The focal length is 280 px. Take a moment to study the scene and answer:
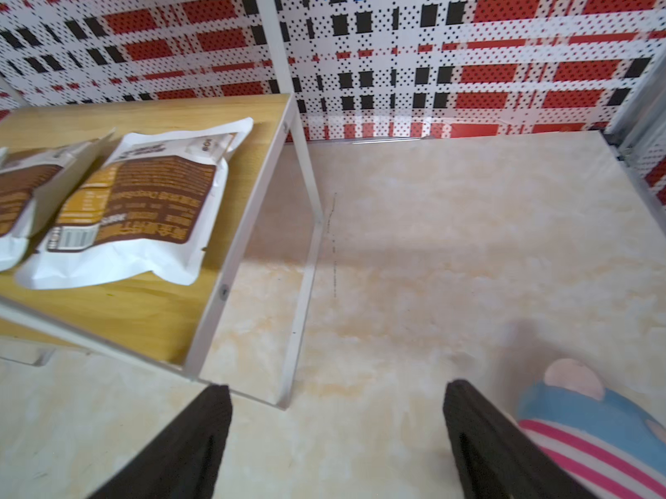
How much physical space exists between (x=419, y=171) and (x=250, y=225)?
29.9cm

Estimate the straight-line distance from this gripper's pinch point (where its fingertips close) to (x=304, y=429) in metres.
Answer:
0.184

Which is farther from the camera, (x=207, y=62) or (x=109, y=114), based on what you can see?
(x=207, y=62)

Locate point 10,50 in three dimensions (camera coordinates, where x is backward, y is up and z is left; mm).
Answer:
(-418, 280, 485)

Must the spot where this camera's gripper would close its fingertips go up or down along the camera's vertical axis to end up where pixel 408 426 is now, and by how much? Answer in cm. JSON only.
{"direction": "down", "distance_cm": 9.0}

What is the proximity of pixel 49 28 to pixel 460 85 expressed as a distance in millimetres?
585

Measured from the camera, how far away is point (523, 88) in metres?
0.383

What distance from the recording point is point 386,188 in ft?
1.270

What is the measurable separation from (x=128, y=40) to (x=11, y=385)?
430 millimetres

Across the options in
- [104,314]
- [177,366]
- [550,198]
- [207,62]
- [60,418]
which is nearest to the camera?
[177,366]

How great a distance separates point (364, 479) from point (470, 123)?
0.452 meters

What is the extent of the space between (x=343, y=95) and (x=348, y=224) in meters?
0.209

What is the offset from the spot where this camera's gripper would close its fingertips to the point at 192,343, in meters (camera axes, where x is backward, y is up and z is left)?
(-0.033, 0.009, 0.065)

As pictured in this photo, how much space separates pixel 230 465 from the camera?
0.798 ft

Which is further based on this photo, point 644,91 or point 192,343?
point 644,91

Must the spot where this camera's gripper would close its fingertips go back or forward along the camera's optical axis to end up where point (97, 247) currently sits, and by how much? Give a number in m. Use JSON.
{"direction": "forward", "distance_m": 0.042}

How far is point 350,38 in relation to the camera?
14.59 inches

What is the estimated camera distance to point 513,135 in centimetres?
40.7

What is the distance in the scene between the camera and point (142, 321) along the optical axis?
0.459 ft

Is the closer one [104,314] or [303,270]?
[104,314]

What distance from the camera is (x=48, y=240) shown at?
0.478ft

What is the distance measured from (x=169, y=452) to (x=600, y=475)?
0.215 meters

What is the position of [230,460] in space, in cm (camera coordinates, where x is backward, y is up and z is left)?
(-24.5, -17.0, 8.8)

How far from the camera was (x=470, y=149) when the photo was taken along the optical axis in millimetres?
404

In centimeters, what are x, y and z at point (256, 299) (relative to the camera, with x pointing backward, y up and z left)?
(-32.3, -5.3, 8.8)

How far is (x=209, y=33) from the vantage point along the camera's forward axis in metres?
0.381

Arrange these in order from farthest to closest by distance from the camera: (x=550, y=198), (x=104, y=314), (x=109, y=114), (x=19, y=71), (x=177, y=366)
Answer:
1. (x=19, y=71)
2. (x=550, y=198)
3. (x=109, y=114)
4. (x=104, y=314)
5. (x=177, y=366)
